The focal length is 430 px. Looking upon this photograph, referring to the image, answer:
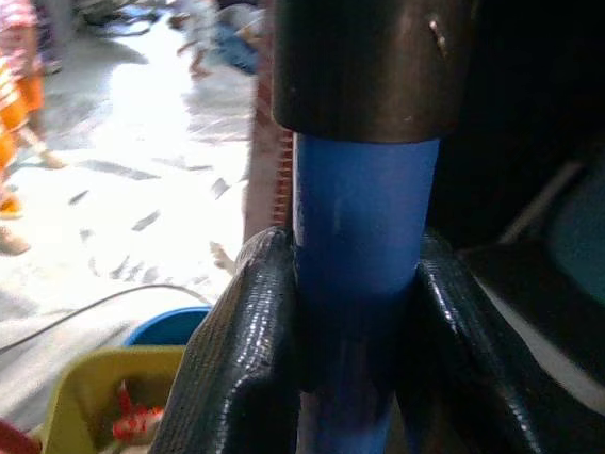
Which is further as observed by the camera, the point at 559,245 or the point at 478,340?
the point at 559,245

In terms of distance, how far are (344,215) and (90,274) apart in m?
1.32

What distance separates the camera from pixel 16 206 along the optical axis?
136.6 centimetres

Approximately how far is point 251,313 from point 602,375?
76.9 cm

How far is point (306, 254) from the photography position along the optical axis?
6.9 centimetres

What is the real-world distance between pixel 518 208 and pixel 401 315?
1027 millimetres

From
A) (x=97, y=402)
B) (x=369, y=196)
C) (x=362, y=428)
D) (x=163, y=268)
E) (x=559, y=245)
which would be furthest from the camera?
(x=163, y=268)

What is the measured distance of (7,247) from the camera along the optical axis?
1251mm

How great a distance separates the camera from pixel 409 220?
6.4 cm

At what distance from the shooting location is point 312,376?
0.08 metres

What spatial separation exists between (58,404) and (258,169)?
52.7 centimetres

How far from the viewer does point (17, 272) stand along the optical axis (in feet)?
3.91

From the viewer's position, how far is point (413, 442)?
0.07m

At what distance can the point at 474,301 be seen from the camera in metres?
0.07

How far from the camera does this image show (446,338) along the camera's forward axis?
62 millimetres

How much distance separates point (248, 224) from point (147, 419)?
0.48m

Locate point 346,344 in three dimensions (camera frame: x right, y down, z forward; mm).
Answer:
(7, 20, 74)

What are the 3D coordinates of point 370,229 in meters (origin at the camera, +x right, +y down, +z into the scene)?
(0.010, 0.000, 0.062)

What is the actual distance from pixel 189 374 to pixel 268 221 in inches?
31.06

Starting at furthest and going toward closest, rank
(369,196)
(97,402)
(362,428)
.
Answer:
(97,402) → (362,428) → (369,196)

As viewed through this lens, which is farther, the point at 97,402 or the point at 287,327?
the point at 97,402

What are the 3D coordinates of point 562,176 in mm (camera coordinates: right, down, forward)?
(556, -108, 924)
